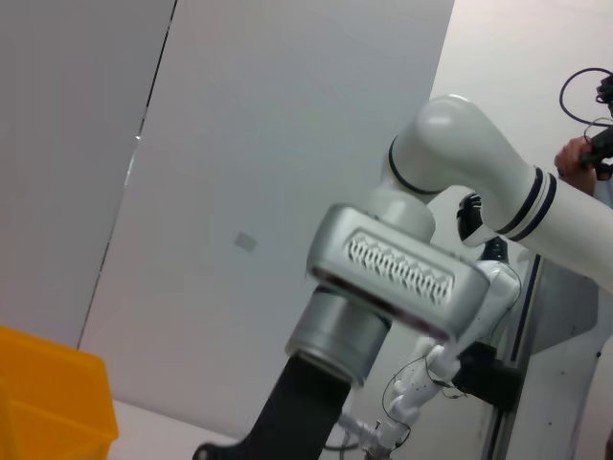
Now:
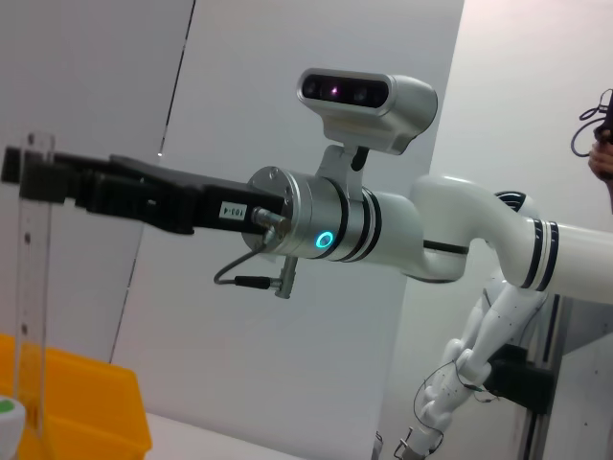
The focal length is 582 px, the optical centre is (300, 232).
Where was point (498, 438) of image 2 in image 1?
[463, 434]
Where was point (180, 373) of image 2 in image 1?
[150, 361]
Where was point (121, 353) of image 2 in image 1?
[90, 338]
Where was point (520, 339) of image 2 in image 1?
[490, 339]
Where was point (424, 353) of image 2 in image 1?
[395, 348]
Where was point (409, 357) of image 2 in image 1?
[380, 352]
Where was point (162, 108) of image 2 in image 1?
[142, 89]
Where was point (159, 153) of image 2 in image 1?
[137, 136]
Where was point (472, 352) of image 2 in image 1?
[443, 348]
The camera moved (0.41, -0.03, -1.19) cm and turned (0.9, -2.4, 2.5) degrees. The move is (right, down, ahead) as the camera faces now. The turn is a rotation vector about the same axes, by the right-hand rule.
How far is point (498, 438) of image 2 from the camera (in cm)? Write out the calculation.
Match in image 1: (463, 434)
Lens distortion: small
Corrected for the turn = (463, 434) rotated by (-0.9, 2.4, -2.5) degrees = (500, 439)
Disparity in x = 500 - 498 = 2 px, too small to triangulate
Depth by eye ≈ 237.1 cm
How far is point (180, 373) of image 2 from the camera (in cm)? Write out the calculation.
Match in image 1: (150, 361)
Lens distortion: small
Corrected for the turn = (150, 361) rotated by (-0.9, 2.4, -2.5) degrees = (181, 375)
Disparity in y = 375 - 373 = 2 px, too small to triangulate
Depth by eye ≈ 86.8 cm
